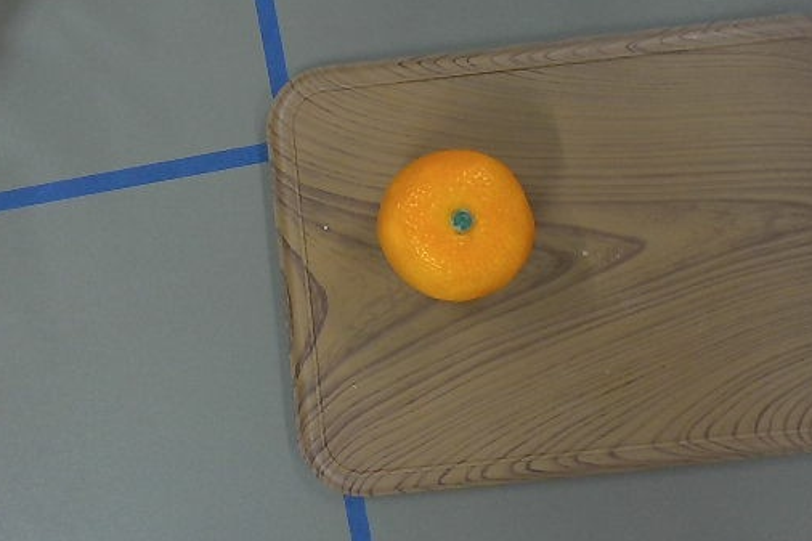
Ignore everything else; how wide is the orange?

My estimate is 6.8 cm.

